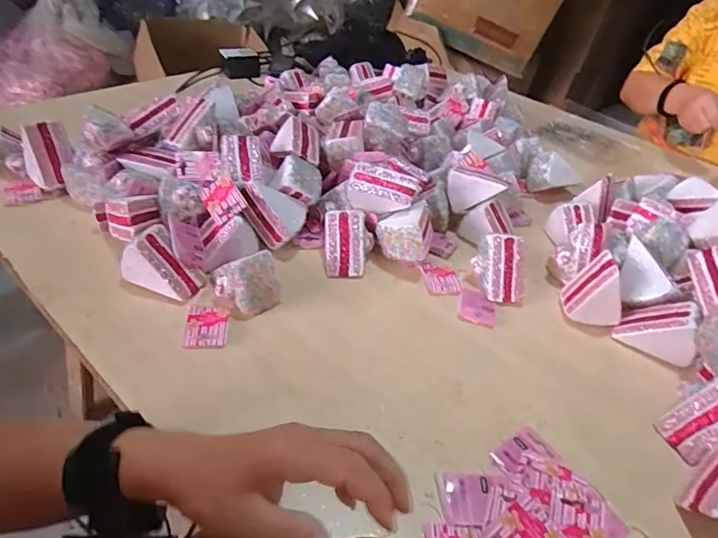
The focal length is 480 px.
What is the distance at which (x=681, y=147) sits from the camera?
117.9 cm

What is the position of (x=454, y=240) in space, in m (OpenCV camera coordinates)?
(0.137, -0.041, 0.685)

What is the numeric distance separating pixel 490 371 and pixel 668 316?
229mm

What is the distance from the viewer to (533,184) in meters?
0.81

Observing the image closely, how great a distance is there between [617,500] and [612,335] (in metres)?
0.21

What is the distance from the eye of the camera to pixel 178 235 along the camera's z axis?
1.752ft

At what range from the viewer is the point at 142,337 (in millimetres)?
487

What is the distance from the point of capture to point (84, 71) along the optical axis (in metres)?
1.40

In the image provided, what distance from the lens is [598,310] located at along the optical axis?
1.913 ft

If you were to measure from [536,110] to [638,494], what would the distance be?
0.88 m

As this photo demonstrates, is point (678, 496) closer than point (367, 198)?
Yes

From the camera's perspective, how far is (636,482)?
456 mm

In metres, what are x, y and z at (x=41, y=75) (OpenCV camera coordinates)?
(-0.934, -0.569, 1.401)

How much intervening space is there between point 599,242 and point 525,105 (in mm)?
597

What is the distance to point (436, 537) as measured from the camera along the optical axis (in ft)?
1.26

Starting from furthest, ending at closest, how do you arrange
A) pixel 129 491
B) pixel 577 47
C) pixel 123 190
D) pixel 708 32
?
pixel 577 47
pixel 708 32
pixel 123 190
pixel 129 491

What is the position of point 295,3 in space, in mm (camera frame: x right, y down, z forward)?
(-213, -892, 1600)

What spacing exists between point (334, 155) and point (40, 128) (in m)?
0.36

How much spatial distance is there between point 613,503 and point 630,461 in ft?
0.18

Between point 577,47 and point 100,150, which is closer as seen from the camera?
point 100,150

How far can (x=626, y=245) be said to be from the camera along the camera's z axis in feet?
2.06

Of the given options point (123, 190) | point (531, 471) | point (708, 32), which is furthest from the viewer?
point (708, 32)

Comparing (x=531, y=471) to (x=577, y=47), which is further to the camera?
(x=577, y=47)
